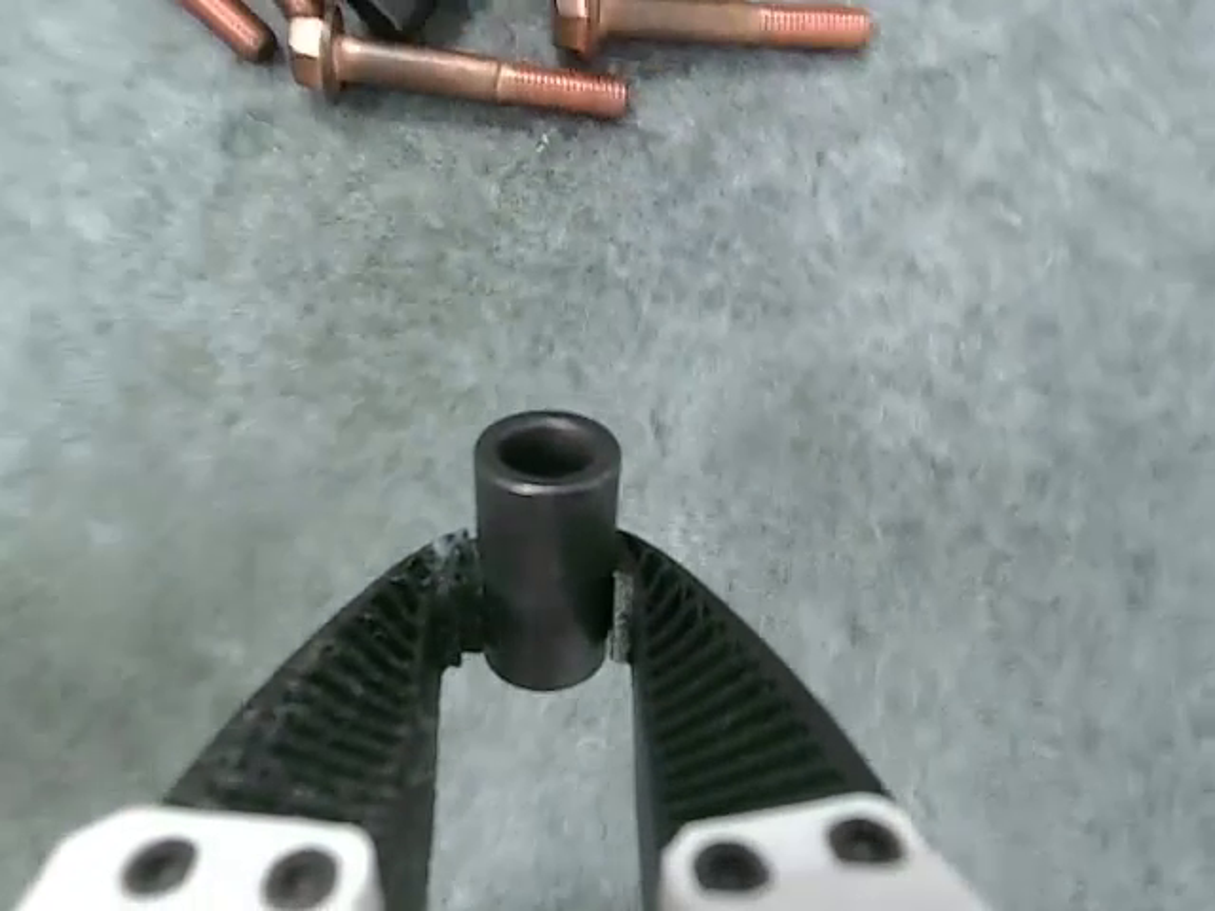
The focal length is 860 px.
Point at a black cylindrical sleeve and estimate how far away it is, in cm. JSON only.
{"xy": [545, 549], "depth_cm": 11.4}
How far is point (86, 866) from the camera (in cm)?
6.9
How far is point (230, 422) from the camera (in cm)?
20.4
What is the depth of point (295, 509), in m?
0.206
